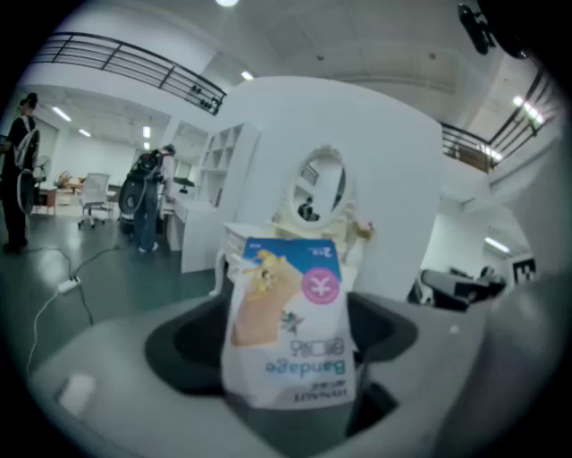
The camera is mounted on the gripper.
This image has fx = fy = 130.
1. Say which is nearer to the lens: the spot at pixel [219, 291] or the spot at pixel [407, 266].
the spot at pixel [407, 266]
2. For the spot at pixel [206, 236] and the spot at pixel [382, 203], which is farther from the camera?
the spot at pixel [206, 236]
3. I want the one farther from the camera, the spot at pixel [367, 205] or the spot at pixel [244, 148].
the spot at pixel [244, 148]
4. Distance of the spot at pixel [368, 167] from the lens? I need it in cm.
approx. 84.9 centimeters
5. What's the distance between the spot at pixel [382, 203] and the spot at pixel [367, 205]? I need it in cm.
approx. 9.9 centimeters
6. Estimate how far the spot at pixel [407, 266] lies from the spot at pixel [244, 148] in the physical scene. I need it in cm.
approx. 191.8 centimeters
